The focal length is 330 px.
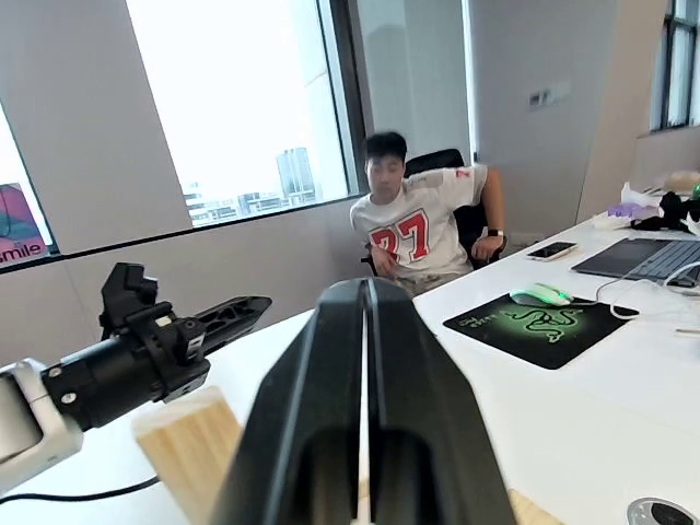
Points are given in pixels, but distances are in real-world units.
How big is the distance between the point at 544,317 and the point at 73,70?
5.709 feet

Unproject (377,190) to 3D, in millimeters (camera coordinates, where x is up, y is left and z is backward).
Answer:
(394, -96, -1510)

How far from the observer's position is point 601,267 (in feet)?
2.736

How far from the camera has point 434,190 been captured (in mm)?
1439

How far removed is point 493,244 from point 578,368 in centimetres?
93.2

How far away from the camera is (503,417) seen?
425 millimetres

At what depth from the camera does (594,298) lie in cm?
70.1

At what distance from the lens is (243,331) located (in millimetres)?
271

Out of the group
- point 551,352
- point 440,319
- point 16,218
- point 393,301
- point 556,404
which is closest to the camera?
point 393,301

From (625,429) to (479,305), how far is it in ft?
1.312

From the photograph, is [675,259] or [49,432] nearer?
[49,432]

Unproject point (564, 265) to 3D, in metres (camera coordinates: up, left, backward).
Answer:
(0.033, -0.570, -0.913)

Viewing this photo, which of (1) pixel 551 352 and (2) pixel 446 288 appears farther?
(2) pixel 446 288

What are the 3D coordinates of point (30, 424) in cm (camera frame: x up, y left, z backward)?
(-8.9, 19.6, -19.6)

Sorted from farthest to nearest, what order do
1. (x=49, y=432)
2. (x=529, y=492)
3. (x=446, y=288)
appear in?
(x=446, y=288), (x=529, y=492), (x=49, y=432)

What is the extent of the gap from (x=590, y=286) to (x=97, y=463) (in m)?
0.975

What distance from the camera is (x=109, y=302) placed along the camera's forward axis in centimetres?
24.8

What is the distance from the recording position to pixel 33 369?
8.24 inches

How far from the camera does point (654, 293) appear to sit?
67.1 cm

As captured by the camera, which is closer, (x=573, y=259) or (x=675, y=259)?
(x=675, y=259)

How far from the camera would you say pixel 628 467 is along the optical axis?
329 mm

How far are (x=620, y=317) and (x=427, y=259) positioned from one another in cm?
94.4

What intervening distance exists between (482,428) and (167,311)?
0.261m
